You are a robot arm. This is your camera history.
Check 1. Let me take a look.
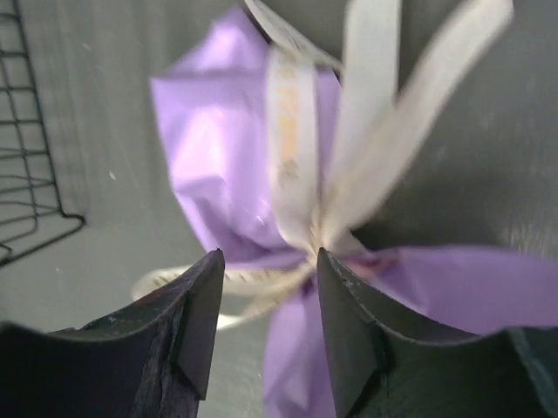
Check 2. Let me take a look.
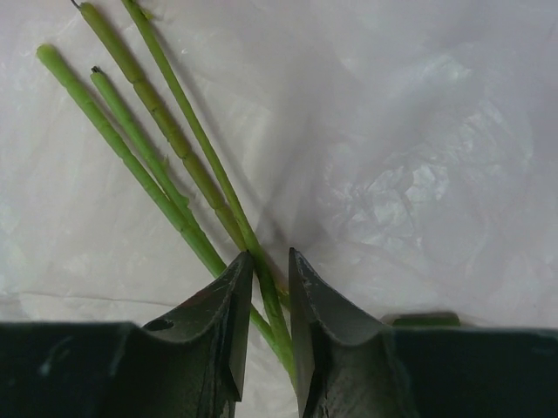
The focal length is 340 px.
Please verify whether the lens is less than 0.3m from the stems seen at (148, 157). Yes
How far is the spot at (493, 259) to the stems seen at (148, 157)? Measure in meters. 0.156
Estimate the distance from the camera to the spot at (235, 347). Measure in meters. 0.091
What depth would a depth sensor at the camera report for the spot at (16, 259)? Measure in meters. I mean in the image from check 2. 0.165
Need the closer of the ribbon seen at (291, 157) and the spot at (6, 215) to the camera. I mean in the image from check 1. ribbon seen at (291, 157)
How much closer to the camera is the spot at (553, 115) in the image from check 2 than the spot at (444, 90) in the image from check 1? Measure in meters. 0.031
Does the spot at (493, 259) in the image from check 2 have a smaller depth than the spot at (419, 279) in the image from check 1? Yes
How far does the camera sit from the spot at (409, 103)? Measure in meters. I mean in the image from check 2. 0.131
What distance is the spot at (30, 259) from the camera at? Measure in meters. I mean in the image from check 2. 0.165
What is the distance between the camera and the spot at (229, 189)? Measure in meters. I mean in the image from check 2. 0.146
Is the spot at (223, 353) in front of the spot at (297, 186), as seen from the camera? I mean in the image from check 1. No
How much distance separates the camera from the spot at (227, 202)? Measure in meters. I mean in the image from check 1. 0.202
